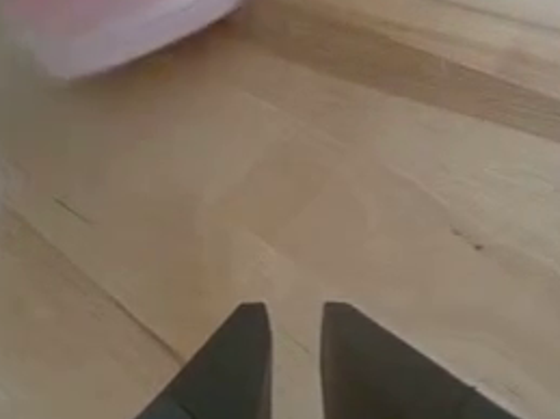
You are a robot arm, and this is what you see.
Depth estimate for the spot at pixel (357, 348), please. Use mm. About 88 mm.
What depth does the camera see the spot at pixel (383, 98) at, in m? About 0.254 m.
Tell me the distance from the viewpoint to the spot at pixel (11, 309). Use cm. About 25.3 cm.
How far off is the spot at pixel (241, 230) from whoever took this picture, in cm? About 24.1 cm.
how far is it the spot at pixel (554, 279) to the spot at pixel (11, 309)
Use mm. About 184 mm.
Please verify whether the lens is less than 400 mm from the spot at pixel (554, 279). Yes.
